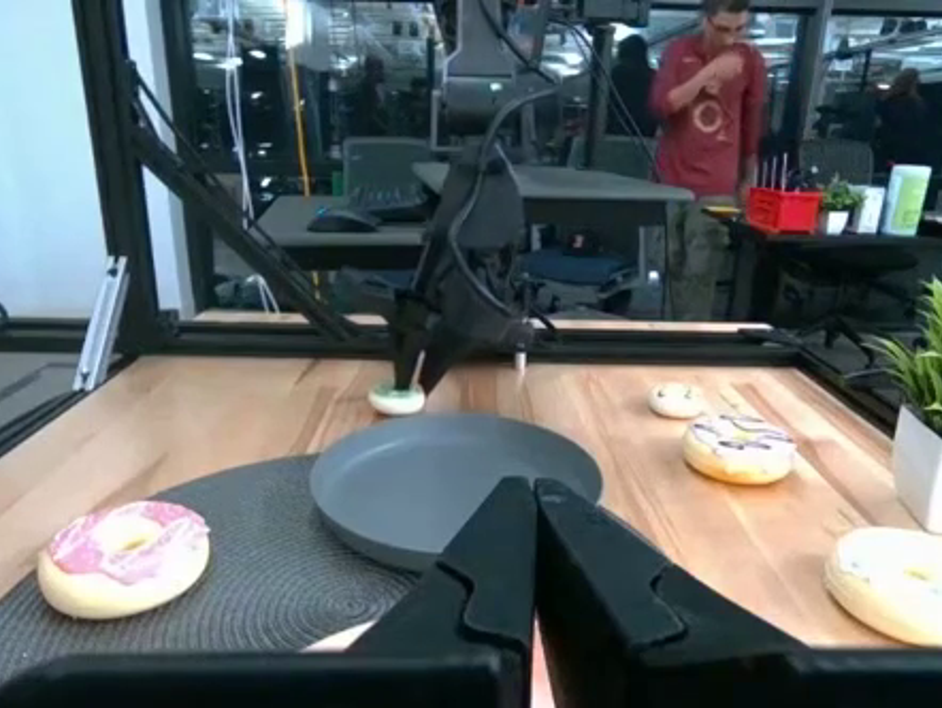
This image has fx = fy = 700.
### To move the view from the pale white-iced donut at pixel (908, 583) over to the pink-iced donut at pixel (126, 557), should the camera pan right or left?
left

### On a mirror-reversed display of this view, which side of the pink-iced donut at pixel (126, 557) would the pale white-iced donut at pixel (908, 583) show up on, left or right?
left

